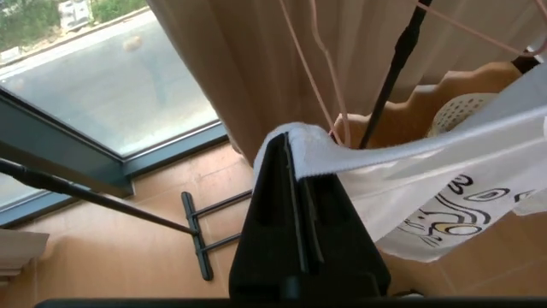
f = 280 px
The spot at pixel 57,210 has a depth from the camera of 140.9 cm.
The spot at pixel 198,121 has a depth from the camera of 136.8 cm.
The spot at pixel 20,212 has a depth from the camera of 133.8 cm.
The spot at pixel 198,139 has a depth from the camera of 139.8 cm.
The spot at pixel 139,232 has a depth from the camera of 130.8 cm.
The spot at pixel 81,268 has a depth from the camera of 127.6 cm.
